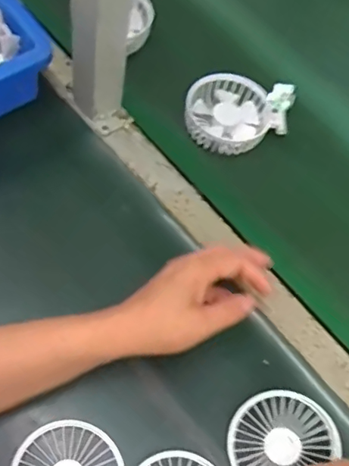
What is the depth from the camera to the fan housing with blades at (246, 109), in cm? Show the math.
Edges: (185, 100), (294, 100)
Physical size across the line of sight ≈ 12.0 cm
Apparent size = 294 − 185 = 109 px
Focal length ≈ 520 px
Depth = focal length × physical size / apparent size = 520 × 12.0 / 109 = 57.2 cm
